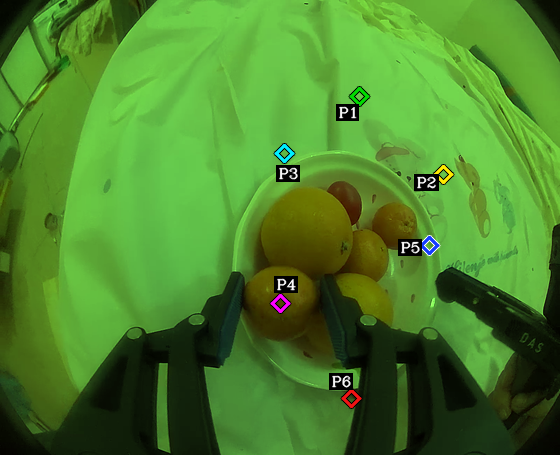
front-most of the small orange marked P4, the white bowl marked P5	The small orange.
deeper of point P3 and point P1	Point P1.
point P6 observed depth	0.14 m.
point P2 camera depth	0.23 m.
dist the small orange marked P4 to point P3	0.13 m.
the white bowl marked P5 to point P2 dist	0.12 m.
